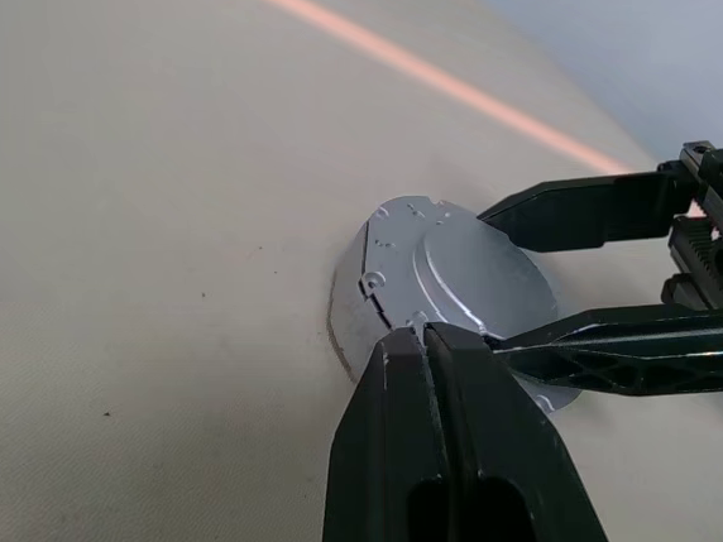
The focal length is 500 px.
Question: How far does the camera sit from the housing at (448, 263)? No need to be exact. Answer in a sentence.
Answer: The housing at (448, 263) sits about 16 cm away.

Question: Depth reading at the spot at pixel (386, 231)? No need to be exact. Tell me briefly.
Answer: Close to 16 cm.

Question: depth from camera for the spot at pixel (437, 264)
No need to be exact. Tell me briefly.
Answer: Estimated at 16 cm.

